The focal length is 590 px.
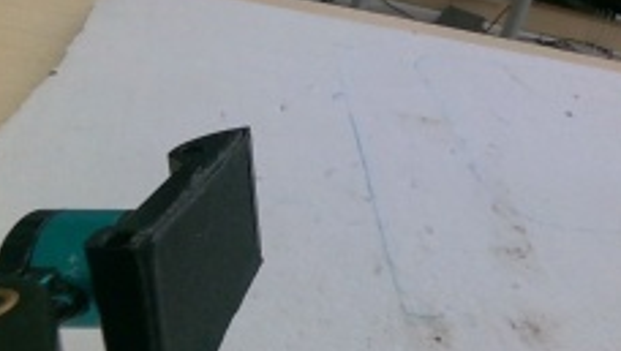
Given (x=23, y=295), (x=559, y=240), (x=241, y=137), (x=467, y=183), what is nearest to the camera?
(x=23, y=295)

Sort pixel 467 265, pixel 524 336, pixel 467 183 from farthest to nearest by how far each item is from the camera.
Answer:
1. pixel 467 183
2. pixel 467 265
3. pixel 524 336

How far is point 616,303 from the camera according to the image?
0.718 feet

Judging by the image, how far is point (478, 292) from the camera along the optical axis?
0.211 metres

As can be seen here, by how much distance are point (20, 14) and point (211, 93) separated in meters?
0.134

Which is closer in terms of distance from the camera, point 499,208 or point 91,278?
point 91,278

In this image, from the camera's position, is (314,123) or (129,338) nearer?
(129,338)

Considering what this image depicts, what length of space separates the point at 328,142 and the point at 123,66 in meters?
0.105

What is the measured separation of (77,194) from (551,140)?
24.5 centimetres

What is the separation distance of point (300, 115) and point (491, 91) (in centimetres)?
14.2

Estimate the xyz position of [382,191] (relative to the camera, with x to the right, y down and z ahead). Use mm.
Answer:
(31, 7, 252)

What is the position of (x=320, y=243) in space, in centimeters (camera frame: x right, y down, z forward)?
(0.4, 2.4, 21.8)

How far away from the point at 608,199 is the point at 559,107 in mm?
102

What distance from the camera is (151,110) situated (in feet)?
0.885

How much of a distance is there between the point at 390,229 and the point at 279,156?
6.0 cm

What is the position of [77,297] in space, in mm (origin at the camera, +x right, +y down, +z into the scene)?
(-28, 15, 79)

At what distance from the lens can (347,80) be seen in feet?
1.106

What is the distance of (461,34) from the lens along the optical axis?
17.83 inches

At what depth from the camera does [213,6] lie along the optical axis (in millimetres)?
386

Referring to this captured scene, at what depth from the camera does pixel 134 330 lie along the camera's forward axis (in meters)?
0.075

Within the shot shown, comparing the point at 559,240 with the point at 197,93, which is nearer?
the point at 559,240

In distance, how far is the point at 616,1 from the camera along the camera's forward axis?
2.450 m

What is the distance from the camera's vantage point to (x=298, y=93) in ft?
1.021
